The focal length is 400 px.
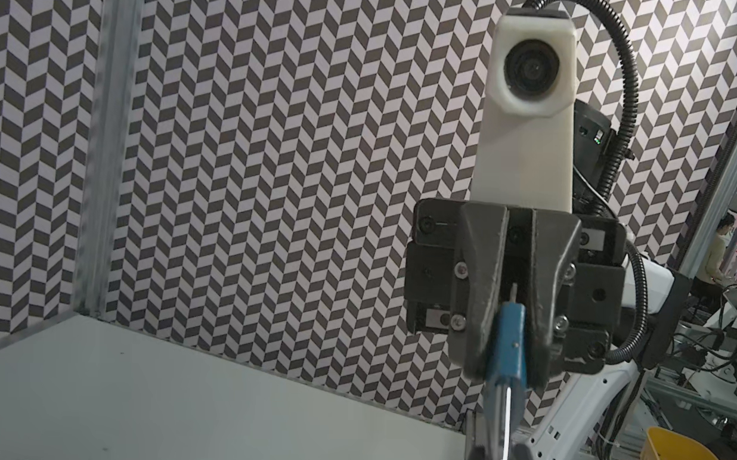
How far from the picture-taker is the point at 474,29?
64.1 cm

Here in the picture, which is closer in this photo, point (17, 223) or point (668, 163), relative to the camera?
point (668, 163)

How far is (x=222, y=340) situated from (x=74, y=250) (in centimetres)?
26.0

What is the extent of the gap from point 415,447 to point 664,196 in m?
0.606

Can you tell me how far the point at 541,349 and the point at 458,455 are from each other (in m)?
0.653

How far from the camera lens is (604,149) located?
0.726ft

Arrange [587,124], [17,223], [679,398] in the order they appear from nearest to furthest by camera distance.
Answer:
[587,124]
[17,223]
[679,398]

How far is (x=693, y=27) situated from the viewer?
21.47 inches

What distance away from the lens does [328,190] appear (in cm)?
76.3

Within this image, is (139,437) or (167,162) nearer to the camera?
(139,437)

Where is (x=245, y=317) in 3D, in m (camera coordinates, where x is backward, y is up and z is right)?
(-0.853, -0.159, -0.214)

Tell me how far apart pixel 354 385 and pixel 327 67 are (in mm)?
557

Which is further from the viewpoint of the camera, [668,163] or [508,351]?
[668,163]

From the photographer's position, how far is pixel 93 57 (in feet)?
2.461

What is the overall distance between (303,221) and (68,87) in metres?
0.351

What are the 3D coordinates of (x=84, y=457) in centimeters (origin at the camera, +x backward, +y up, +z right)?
(-59.2, -25.5, -32.0)

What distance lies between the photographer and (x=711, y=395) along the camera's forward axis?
96.3 cm

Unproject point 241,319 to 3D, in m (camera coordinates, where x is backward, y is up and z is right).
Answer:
(-0.855, -0.162, -0.221)

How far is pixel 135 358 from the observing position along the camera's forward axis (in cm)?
76.3

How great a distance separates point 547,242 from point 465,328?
1.95 inches

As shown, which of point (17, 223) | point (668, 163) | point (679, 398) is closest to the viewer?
point (668, 163)

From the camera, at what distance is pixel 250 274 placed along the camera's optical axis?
0.832m

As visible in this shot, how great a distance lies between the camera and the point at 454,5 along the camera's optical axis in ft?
2.105
